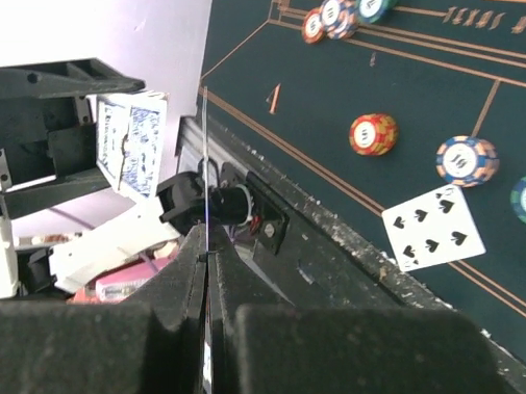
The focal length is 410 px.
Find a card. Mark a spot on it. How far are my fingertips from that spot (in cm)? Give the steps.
Where the fingertips would meet: at (208, 234), depth: about 14.9 cm
Card: at (431, 228), depth: about 37.5 cm
Forward = object depth - fingertip depth = 37.5 - 14.9 = 22.6 cm
Right of the fingertips: about 20.4 cm
Down from the fingertips: about 2.5 cm
Total distance = sqrt(forward^2 + right^2 + down^2) = sqrt(22.6^2 + 20.4^2 + 2.5^2) = 30.5 cm
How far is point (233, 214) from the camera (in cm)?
62.7
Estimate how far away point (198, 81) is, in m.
0.829
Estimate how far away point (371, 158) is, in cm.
43.6
